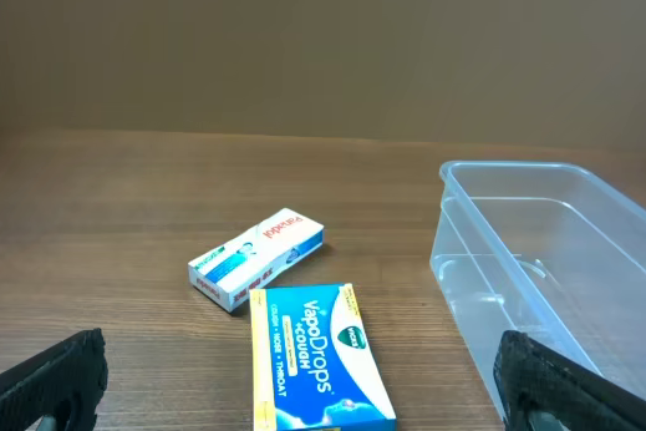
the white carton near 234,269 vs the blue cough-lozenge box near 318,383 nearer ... blue cough-lozenge box
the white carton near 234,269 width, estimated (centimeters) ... 4.7
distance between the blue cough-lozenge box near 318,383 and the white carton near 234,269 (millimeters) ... 118
